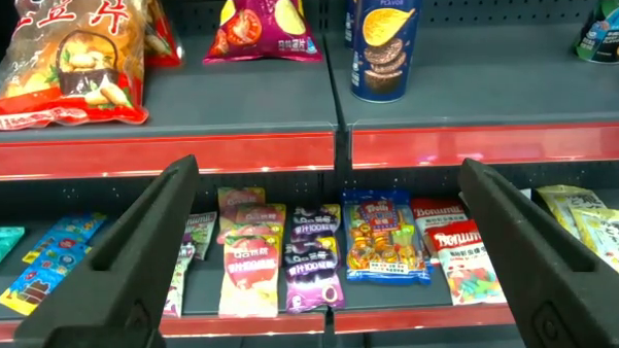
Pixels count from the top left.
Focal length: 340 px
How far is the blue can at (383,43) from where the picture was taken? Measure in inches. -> It's 13.9 inches away.
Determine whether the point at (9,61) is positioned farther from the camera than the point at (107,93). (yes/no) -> Yes.
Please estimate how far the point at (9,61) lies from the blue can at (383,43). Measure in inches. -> It's about 17.6 inches.
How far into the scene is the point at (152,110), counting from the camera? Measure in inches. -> Roughly 15.1 inches.
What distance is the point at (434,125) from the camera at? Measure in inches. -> I'd estimate 13.8 inches.
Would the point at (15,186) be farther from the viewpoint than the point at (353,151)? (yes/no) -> Yes.
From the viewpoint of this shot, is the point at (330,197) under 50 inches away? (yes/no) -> Yes.
